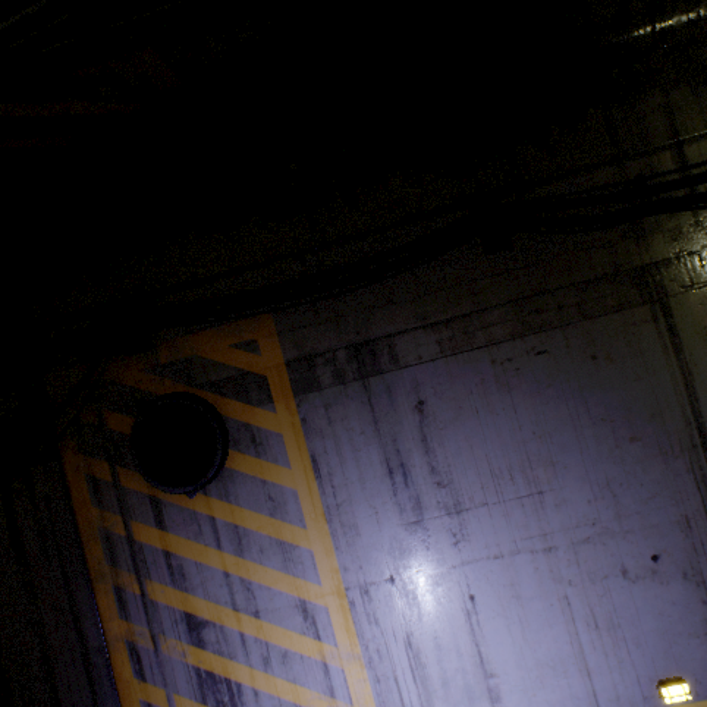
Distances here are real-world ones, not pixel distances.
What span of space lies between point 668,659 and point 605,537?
3.25ft

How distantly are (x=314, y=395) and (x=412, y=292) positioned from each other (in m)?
1.15

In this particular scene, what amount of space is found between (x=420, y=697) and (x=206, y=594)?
6.17 feet

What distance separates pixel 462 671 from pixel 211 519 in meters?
2.30

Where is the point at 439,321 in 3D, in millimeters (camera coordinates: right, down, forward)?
(675, -261, 3728)

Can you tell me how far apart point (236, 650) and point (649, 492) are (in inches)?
137

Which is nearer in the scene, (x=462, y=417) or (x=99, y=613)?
(x=462, y=417)

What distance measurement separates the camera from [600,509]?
3.70m

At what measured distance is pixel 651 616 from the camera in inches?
146

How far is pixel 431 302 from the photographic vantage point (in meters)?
3.73

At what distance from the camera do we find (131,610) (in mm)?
4024

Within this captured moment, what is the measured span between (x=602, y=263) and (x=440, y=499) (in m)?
2.22

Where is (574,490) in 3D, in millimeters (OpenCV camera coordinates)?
(1687, 1038, 3711)

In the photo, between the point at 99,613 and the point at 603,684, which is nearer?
the point at 603,684

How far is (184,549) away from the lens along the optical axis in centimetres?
397

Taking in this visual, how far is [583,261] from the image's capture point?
3.63 metres

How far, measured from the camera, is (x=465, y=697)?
384 centimetres

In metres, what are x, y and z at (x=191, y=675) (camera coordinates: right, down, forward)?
(-1.34, 2.64, 4.01)

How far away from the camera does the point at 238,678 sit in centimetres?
398

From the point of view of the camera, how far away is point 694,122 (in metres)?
3.52
